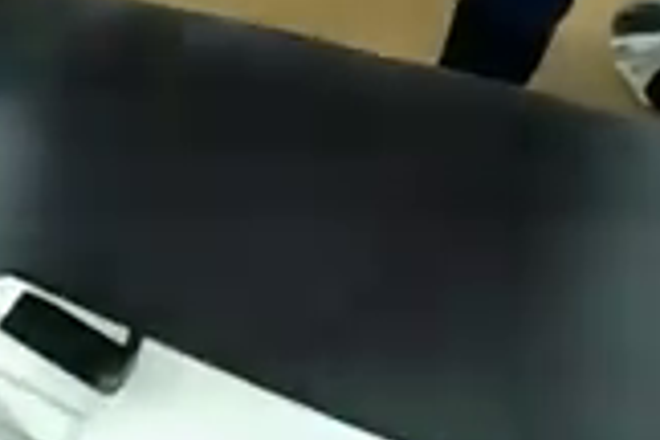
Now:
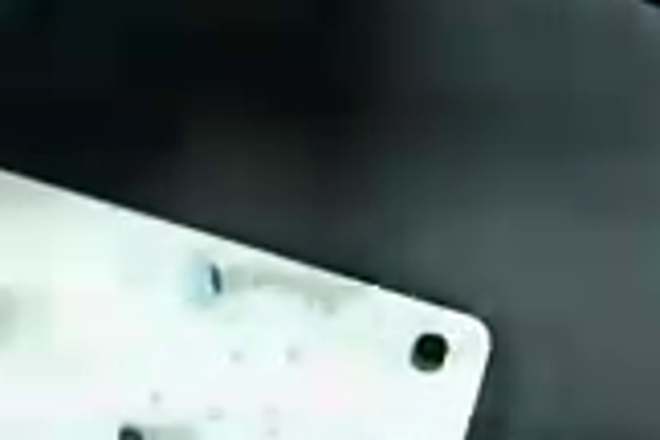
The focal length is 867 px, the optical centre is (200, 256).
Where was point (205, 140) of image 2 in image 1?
[401, 344]
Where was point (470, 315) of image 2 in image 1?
out of view
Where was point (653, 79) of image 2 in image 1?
out of view
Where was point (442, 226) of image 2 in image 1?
out of view
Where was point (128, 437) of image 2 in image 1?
out of view
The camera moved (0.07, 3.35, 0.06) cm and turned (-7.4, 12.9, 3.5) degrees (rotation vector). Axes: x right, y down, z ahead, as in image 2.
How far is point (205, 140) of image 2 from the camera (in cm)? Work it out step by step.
Match in image 1: (401, 344)
Lens distortion: small
Corrected for the turn = (401, 344) rotated by (7.4, -12.9, -3.5) degrees = (203, 224)
Shift in y = 224 - 140 = 84 px
Pixels from centre = 224 - 256 = -32 px
Depth = (focal length × move down - pixels from centre × move ahead) / shift = (867 × 3.35 - (-32) × 0.06) / 84 = (2904.45 - (-1.92)) / 84 = 2906.37 / 84 = 34.6 cm
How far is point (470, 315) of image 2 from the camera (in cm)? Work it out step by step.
Match in image 1: out of view, so can't triangulate
Depth ≈ 29.5 cm
